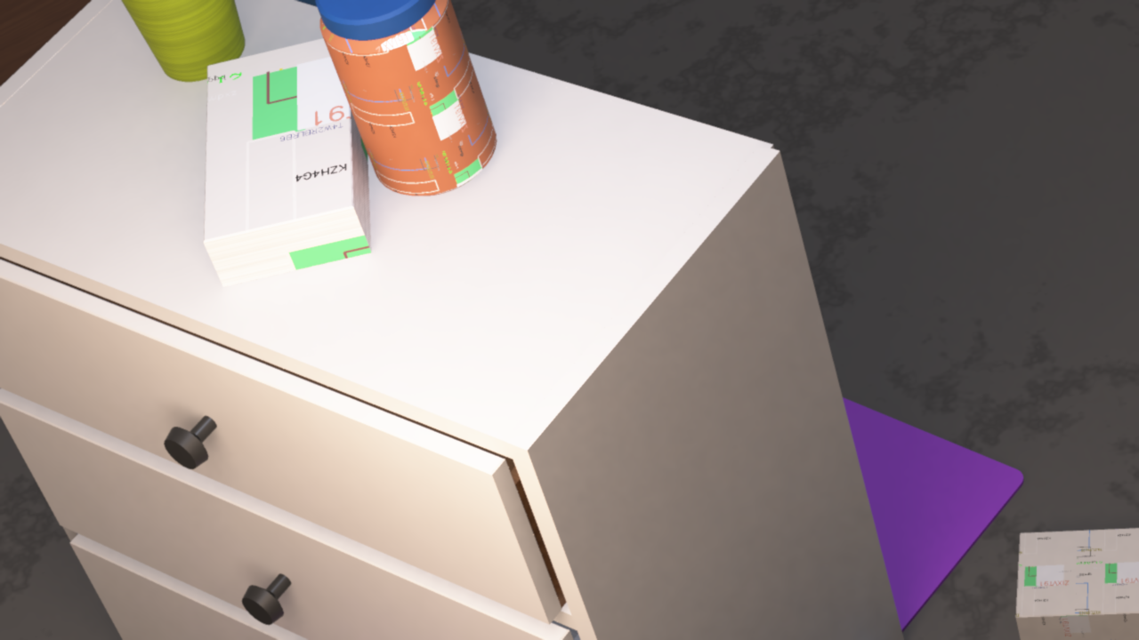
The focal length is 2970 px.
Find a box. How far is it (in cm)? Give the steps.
Location: (282, 166)
Edge pixels: (204, 178), (362, 142)
Size in pixels = √((362 - 204)² + (178 - 142)²) = 162 px
Real size ≈ 9.3 cm
Distance from the camera = focal length × real size / size in pixels = 2970 × 9.3 / 162 = 170.5 cm
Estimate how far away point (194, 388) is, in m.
1.72
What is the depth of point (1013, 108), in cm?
231.6
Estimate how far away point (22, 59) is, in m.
4.00
